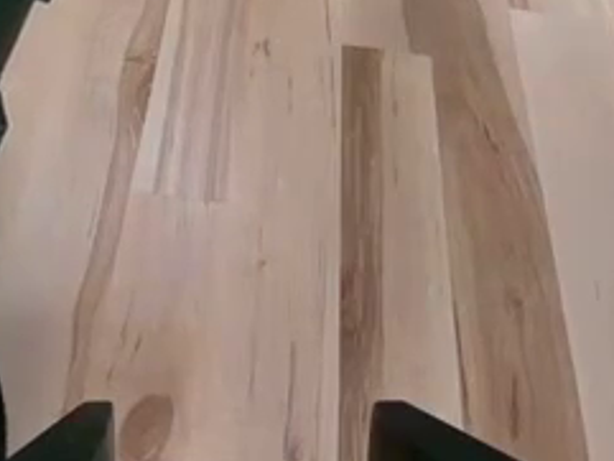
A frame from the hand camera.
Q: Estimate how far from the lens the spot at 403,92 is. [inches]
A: approx. 16.1 inches
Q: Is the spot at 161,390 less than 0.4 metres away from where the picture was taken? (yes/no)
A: yes
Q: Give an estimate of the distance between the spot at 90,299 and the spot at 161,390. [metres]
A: approx. 0.047 metres
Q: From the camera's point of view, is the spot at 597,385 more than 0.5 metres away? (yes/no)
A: no
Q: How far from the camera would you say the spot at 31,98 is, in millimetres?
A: approx. 365 millimetres
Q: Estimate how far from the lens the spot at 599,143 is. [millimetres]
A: approx. 408 millimetres
